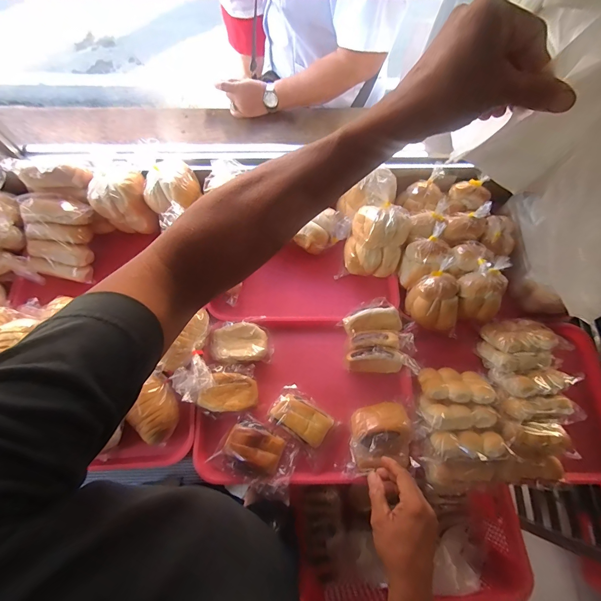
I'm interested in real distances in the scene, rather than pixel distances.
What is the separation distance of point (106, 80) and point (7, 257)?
2.10m

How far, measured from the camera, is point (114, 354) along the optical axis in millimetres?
196

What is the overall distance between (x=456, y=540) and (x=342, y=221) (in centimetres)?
84.4

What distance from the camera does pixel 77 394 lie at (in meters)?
0.18

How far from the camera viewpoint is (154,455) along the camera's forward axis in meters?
0.60

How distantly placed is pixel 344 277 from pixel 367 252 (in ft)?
0.31

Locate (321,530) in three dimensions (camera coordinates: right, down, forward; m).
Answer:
(0.054, 0.590, 0.817)

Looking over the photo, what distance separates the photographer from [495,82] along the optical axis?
23.7 cm

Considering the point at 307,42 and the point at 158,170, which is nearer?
the point at 158,170

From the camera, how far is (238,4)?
1308mm

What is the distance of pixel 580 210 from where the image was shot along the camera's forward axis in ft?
1.00

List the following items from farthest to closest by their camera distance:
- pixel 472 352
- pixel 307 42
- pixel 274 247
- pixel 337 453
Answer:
pixel 307 42, pixel 472 352, pixel 337 453, pixel 274 247

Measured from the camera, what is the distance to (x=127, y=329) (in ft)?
0.68

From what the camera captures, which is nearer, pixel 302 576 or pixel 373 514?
pixel 373 514

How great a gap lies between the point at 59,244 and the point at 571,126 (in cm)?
87.0

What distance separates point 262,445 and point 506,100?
58.3 cm

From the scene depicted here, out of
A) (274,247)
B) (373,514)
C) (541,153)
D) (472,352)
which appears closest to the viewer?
(274,247)

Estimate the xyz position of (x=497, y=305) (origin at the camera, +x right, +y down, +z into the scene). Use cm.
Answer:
(39.6, 1.0, 64.2)

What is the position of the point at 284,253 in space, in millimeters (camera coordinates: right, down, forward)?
(-36, -104, 707)

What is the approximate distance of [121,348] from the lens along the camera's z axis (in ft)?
0.66

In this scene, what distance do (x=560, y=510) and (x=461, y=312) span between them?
61.5 centimetres

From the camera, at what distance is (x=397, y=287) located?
692 mm

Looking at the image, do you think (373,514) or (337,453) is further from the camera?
(337,453)
